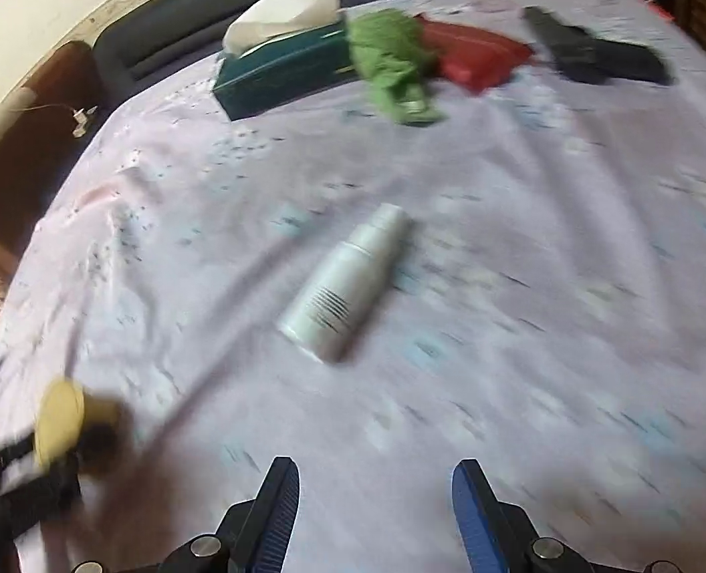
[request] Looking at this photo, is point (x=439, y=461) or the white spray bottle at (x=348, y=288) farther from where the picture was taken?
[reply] white spray bottle at (x=348, y=288)
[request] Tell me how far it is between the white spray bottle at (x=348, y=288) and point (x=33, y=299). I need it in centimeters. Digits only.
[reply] 41.3
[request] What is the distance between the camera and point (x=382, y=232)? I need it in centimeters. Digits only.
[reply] 22.6
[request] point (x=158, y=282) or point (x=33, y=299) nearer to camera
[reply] point (x=158, y=282)
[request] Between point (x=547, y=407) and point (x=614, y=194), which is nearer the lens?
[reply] point (x=547, y=407)
